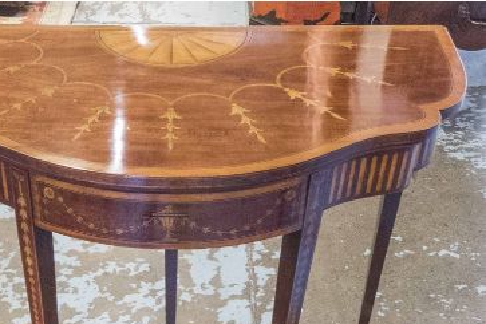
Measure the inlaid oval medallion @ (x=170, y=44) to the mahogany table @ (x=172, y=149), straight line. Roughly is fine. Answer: ~0.4 m
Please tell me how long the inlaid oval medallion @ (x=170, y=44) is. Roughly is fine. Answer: Looks like 0.3 m.
